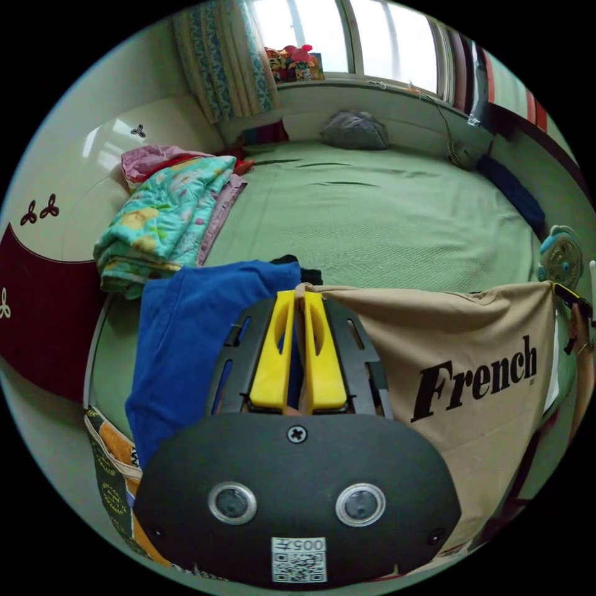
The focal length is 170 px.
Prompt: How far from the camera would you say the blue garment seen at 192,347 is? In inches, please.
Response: Approximately 7.5 inches

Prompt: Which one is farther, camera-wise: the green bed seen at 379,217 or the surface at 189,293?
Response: The green bed seen at 379,217

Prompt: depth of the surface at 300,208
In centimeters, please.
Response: Approximately 50.8 centimeters

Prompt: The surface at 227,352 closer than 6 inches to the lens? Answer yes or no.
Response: Yes

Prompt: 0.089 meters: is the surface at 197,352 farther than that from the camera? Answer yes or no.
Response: Yes

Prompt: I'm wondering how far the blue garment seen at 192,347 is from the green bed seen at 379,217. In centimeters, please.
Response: Approximately 54.2 centimeters

